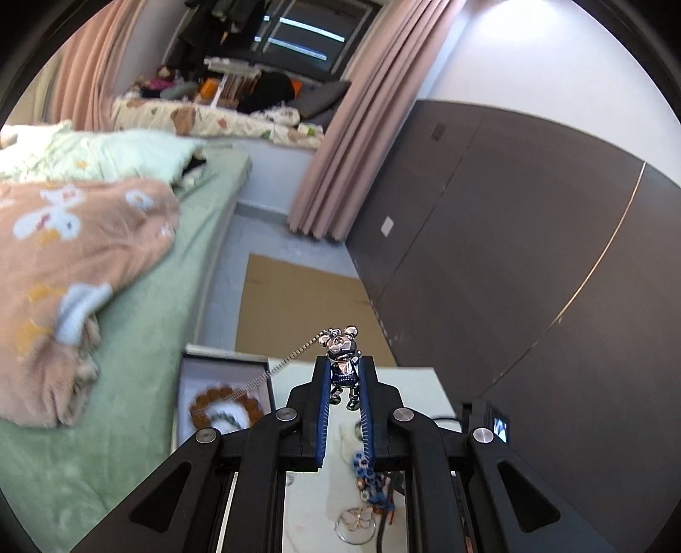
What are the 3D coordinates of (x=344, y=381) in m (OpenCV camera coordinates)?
(0.001, 0.038, 0.111)

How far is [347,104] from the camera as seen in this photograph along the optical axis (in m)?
1.16

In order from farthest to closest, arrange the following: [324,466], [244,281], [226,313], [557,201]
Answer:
[244,281]
[226,313]
[557,201]
[324,466]

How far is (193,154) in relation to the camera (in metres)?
0.68

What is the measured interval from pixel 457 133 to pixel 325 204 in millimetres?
886

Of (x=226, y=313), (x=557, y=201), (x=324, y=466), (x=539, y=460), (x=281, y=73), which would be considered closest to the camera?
(x=324, y=466)

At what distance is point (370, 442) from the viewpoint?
70 mm

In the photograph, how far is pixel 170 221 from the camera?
49.3 centimetres

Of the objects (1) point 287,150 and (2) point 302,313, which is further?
(1) point 287,150

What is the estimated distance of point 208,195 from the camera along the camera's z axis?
687 millimetres

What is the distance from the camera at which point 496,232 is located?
0.76 m

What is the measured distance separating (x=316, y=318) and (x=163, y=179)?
829 mm

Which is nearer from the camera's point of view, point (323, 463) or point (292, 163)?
point (323, 463)

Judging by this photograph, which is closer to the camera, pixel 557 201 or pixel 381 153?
pixel 557 201

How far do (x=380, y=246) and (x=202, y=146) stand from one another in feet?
3.39

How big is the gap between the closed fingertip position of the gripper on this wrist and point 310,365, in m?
0.27

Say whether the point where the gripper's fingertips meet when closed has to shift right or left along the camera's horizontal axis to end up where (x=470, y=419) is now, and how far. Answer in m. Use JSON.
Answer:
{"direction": "right", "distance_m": 0.105}

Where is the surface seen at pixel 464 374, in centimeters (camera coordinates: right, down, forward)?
(40.9, 26.3, 78.2)

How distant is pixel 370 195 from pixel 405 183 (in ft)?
1.25

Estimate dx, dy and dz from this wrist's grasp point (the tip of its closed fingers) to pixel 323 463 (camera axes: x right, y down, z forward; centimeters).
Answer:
(-2.3, 16.8, 13.9)

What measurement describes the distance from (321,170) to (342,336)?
146.3 centimetres

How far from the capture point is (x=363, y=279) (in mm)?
1542

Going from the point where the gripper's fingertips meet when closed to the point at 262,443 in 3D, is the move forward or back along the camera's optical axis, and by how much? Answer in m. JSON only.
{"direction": "back", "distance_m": 0.068}

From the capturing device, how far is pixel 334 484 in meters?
0.25

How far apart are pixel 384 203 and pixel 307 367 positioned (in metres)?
1.31

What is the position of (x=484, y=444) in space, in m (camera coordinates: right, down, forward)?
(0.041, 0.043, 0.058)

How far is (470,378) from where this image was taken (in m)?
0.76
